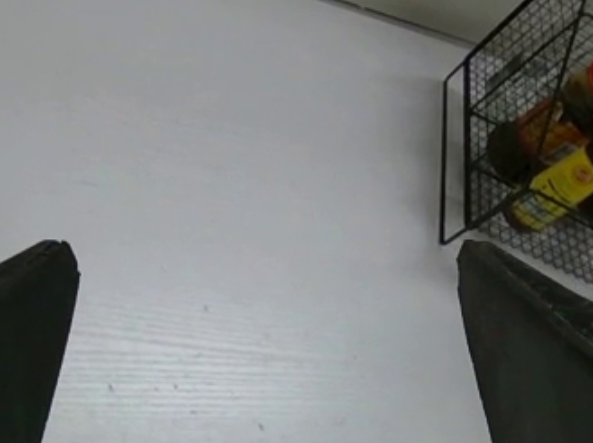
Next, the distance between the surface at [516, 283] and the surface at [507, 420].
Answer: 0.9 inches.
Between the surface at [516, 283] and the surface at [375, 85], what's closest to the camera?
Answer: The surface at [516, 283].
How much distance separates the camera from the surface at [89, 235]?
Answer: 19.3 inches.
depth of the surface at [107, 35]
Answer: 22.7 inches.
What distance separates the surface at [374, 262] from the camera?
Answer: 23.8 inches.
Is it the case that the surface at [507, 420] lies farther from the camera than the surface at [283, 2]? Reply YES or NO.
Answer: NO.
